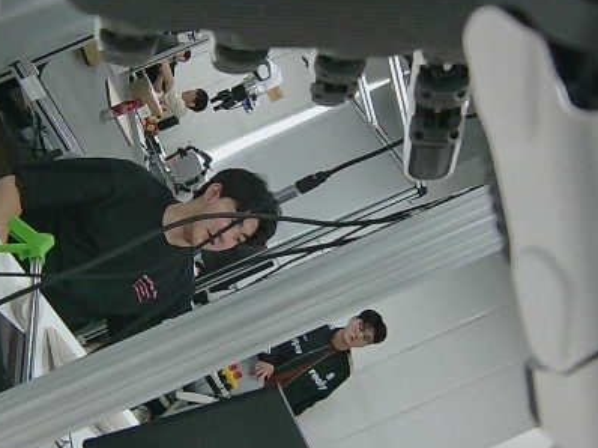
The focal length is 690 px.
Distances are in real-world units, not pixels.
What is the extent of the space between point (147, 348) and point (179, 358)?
31mm

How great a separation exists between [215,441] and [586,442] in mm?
1028

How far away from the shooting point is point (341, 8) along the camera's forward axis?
92 millimetres

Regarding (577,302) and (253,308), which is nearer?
(577,302)

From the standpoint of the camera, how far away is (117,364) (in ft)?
2.120

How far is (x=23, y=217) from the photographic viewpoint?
171.8cm

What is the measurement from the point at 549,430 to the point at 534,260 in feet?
0.122

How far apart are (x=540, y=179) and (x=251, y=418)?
1.022 metres

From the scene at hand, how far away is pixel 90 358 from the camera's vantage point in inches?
25.65

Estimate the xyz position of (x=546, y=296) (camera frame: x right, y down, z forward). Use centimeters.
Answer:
(3.5, 1.0, 10.1)

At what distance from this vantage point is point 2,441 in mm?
648

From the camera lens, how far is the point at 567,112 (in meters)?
0.081

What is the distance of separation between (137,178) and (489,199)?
52.43 inches

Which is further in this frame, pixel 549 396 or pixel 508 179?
pixel 549 396

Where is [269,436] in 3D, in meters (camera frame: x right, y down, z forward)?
(-0.046, 0.331, 1.083)

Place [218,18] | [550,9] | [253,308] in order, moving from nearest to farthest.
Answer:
[550,9]
[218,18]
[253,308]

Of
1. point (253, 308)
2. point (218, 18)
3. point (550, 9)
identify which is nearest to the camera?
point (550, 9)

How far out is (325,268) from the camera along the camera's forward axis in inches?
25.40

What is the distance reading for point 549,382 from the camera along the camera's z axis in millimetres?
113

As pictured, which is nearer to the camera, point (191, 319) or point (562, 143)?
point (562, 143)

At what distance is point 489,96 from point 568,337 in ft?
0.126

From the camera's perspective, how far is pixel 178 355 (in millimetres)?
646

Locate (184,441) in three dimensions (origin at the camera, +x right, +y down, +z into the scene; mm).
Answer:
(-179, 337, 1075)
